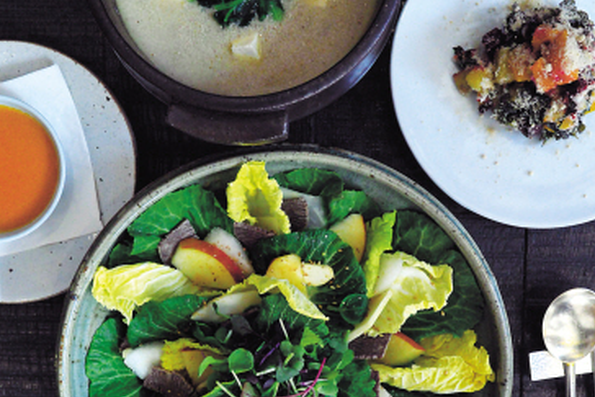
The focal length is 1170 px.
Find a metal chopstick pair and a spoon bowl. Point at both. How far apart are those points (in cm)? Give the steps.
Metal chopstick pair: at (572, 347), depth ≈ 81.0 cm
Spoon bowl: at (574, 324), depth ≈ 81.0 cm
Offset across the image ≈ 1.6 cm
Depth offset = 81.0 - 81.0 = 0.0 cm
Total distance = √(offset across the image² + depth offset²) = √(1.6² + 0.0²) = 1.6 cm
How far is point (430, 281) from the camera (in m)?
0.73
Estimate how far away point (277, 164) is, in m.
0.73
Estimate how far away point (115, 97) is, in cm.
79.7
